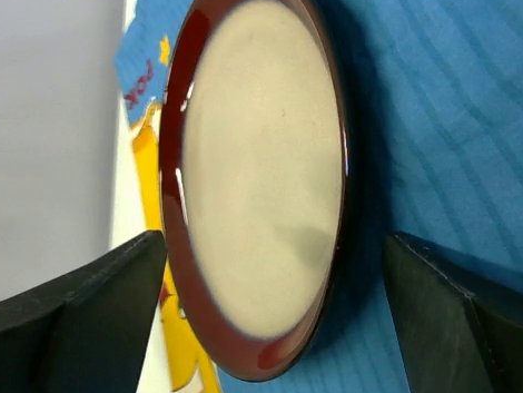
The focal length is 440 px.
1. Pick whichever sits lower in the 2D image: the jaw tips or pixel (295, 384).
pixel (295, 384)
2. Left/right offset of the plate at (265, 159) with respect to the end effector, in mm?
left 3
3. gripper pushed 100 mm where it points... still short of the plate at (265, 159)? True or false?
false
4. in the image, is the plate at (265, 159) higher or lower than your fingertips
higher
